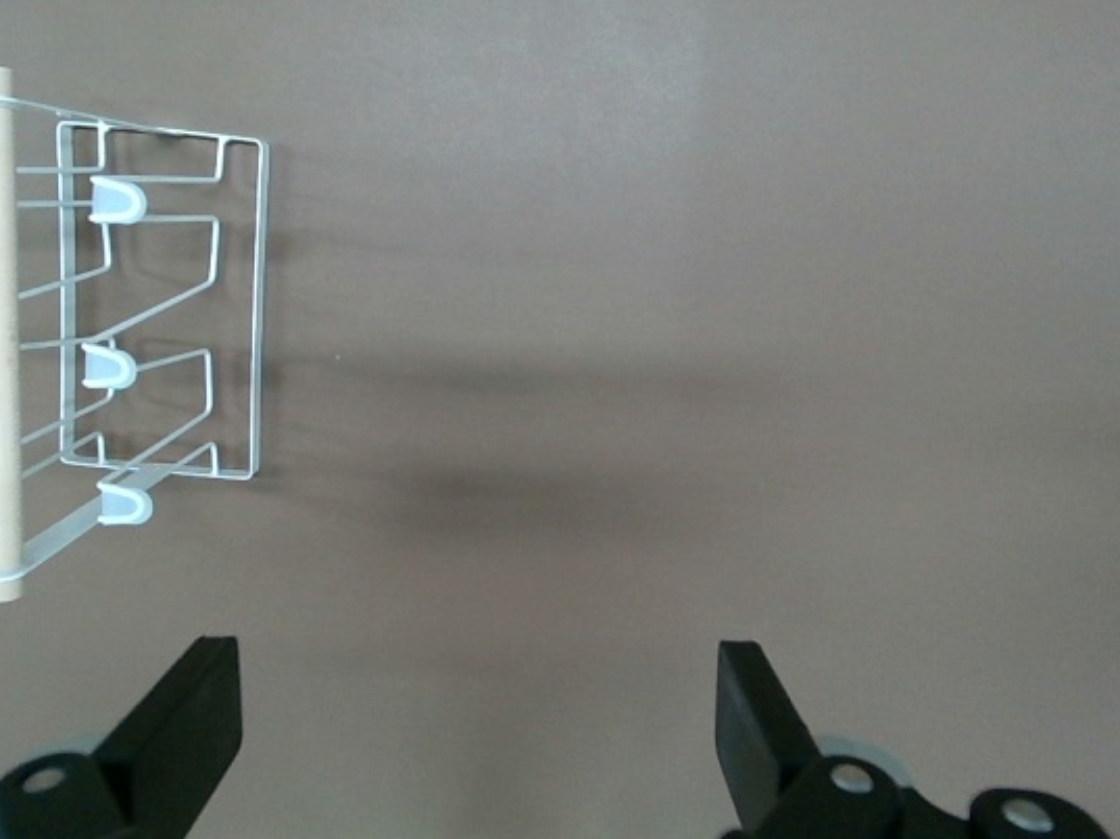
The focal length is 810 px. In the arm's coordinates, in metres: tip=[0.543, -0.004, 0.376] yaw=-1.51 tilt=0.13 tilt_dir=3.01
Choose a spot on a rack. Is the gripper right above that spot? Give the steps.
Rack: pixel (103, 201)
Going straight down, the gripper lands at: (532, 320)
Offset right in the picture ≈ -0.193 m
Offset up in the picture ≈ 0.087 m
Picture right, in the arm's axes = (cos(yaw), sin(yaw)) = (cos(-1.51), sin(-1.51)) = (0.061, -0.998)
Picture up, in the arm's axes = (-sin(yaw), cos(yaw)) = (0.998, 0.061)
Move = offset right * picture right + offset up * picture up = -0.193 * (0.061, -0.998) + 0.087 * (0.998, 0.061) = (0.075, 0.198) m
Target = tip + move = (0.543, -0.004) + (0.075, 0.198) = (0.618, 0.194) m
Length of the move = sqrt(0.075^2 + 0.198^2) = 0.212 m
Lined up (within 0.02 m)? 0.212 >= 0.02, so no
